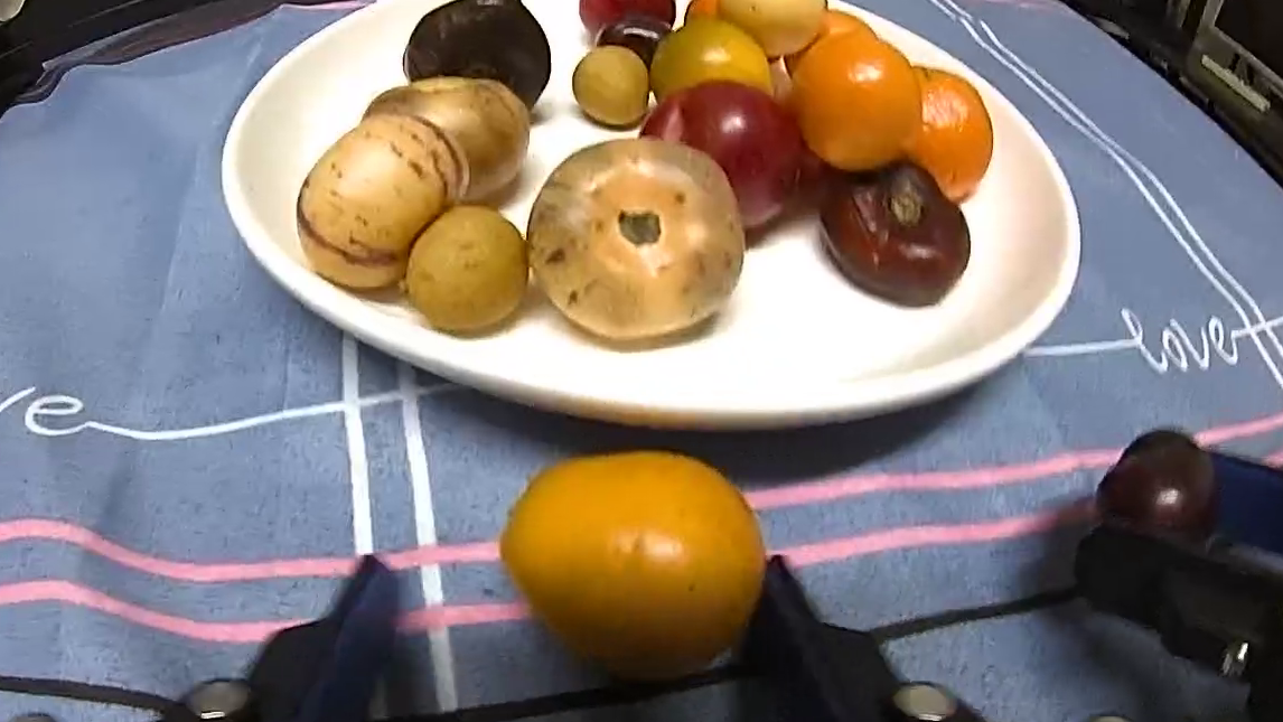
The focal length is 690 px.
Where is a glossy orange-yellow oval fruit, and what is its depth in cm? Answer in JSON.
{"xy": [635, 554], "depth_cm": 9.7}
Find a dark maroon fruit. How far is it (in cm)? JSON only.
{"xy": [896, 235], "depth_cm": 15.4}
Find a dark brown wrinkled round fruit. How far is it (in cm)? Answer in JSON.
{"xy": [1151, 468], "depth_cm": 9.1}
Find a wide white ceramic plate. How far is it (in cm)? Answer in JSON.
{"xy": [803, 347], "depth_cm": 15.5}
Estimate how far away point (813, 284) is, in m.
0.168
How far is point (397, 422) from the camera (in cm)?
14.7
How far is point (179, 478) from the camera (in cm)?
13.7
